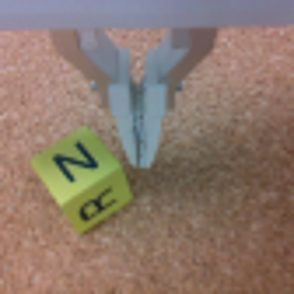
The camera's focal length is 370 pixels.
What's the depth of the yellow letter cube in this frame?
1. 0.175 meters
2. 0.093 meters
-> 1. 0.175 meters
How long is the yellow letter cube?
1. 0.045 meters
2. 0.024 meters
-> 1. 0.045 meters
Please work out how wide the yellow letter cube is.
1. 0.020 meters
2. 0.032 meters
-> 2. 0.032 meters
